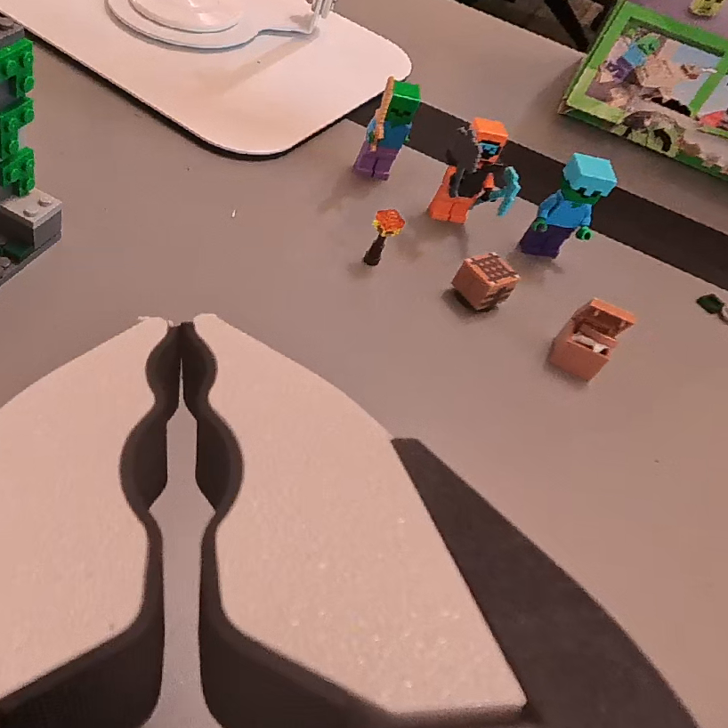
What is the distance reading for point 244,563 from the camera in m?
0.077

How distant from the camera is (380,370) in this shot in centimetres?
26.4

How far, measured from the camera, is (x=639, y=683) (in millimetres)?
74

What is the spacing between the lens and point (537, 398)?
282mm

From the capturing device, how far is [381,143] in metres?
0.327
